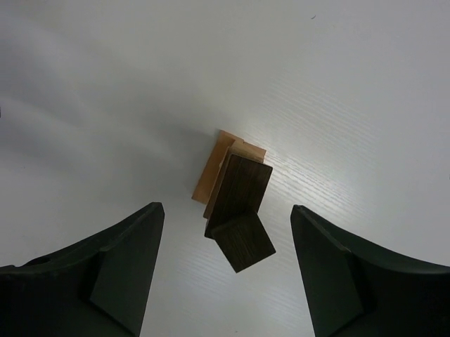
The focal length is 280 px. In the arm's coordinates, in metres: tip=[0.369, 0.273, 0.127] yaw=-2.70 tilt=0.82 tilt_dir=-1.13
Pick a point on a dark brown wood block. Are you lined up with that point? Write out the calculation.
Dark brown wood block: pixel (242, 239)
Going straight down, the gripper lands at: (225, 202)
Gap right in the picture ~ 0.011 m
Gap up in the picture ~ -0.022 m
Picture right, in the arm's axes = (cos(yaw), sin(yaw)) = (cos(-2.70), sin(-2.70)) = (-0.904, -0.427)
Picture up, in the arm's axes = (-sin(yaw), cos(yaw)) = (0.427, -0.904)
Move = gap right * picture right + gap up * picture up = 0.011 * (-0.904, -0.427) + (-0.022) * (0.427, -0.904) = (-0.019, 0.015) m
New position = tip + move = (0.369, 0.273) + (-0.019, 0.015) = (0.350, 0.288) m
Length of the move = sqrt((-0.019)**2 + 0.015**2) = 0.024 m
Lined up (within 0.02 m)? 0.024 >= 0.02, so no
